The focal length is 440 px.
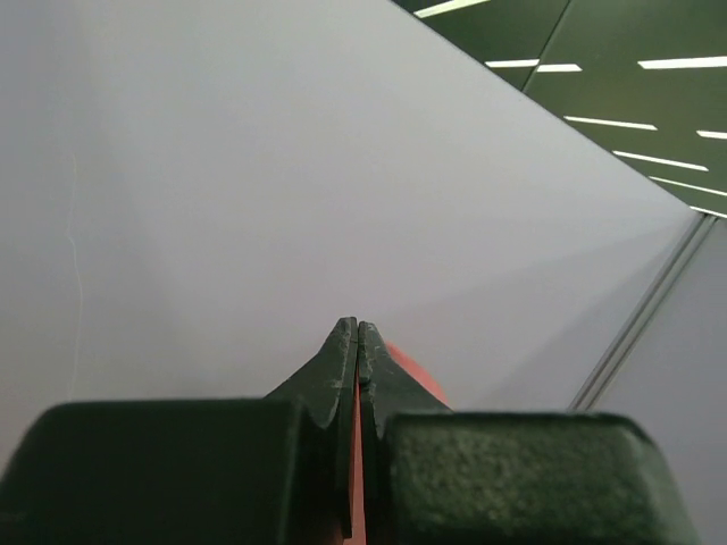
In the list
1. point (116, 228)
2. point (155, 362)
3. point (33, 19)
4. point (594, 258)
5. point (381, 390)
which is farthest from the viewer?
point (594, 258)

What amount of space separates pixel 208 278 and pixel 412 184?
0.335 m

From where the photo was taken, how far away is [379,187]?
2.182ft

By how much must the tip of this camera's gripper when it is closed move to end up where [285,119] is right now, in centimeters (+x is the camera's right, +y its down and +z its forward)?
(-10.4, -22.8, 43.9)

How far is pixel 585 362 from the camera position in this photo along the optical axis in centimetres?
95.8

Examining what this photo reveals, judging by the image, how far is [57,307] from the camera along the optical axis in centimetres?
59.0

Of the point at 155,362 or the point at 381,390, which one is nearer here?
the point at 381,390

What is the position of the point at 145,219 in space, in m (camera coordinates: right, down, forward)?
(-0.290, -0.075, 0.582)

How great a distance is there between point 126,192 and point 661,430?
1.018 metres

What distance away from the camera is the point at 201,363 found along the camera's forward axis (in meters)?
0.686

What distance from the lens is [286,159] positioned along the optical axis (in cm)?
60.8

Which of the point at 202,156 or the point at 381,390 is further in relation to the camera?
the point at 202,156

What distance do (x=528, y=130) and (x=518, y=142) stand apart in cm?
2.5

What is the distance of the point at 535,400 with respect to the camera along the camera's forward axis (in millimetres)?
954

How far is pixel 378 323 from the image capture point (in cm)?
75.7

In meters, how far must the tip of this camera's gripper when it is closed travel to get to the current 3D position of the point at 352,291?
0.569

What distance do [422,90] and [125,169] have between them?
1.351 feet

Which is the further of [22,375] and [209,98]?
[22,375]

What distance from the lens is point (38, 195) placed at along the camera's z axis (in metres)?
0.534

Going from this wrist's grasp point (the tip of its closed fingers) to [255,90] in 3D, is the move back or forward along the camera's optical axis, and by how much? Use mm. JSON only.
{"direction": "forward", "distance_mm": 414}

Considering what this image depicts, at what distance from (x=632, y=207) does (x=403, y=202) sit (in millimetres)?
474

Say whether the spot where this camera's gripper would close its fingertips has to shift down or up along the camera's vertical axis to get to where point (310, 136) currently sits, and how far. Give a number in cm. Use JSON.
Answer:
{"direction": "up", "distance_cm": 21.1}

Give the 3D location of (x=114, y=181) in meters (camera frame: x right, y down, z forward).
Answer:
(-0.316, -0.120, 0.553)

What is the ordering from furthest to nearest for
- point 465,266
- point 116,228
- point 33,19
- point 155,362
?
point 465,266, point 155,362, point 116,228, point 33,19

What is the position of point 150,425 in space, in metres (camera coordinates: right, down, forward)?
(-0.016, 0.011, 0.033)

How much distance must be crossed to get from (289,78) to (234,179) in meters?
0.150

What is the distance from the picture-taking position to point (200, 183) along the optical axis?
1.921 ft
